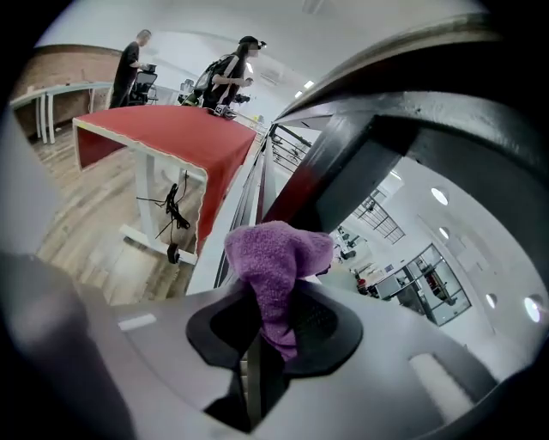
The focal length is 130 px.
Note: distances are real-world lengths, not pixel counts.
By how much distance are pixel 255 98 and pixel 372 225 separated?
7207 mm

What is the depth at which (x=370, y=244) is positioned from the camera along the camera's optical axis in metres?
6.02

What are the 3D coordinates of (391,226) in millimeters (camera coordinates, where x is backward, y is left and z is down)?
(-4332, -4658, 427)

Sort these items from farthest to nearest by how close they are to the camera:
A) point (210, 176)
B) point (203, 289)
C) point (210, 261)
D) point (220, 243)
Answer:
point (220, 243)
point (210, 261)
point (203, 289)
point (210, 176)

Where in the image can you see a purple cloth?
(274,259)

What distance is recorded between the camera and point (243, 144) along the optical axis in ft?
1.84

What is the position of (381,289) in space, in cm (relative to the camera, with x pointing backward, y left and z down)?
(-488.7, -507.2, 362.2)

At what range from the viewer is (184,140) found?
27.6cm

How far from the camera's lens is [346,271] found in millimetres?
6158

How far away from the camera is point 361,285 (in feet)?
17.86

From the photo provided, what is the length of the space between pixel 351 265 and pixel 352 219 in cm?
432.0

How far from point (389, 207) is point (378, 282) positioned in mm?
3902

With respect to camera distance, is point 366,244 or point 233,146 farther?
point 366,244

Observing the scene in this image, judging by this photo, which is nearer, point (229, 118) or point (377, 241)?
point (229, 118)

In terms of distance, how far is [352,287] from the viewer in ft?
17.58

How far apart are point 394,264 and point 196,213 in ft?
24.67

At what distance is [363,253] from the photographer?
6.17 meters

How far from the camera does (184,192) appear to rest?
41.76 inches
